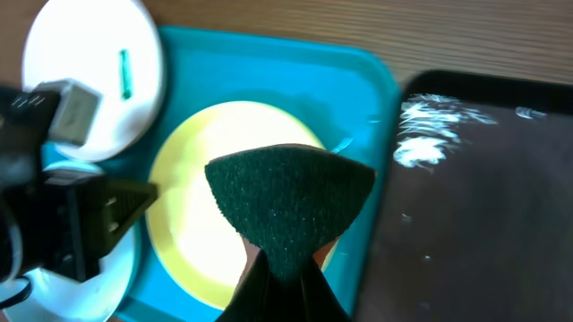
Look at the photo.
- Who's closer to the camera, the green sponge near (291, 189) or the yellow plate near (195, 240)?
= green sponge
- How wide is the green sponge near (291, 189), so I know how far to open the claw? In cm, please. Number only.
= 3.4
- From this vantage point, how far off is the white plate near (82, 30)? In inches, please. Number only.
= 12.9
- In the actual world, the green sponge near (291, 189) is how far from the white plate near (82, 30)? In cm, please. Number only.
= 37.1
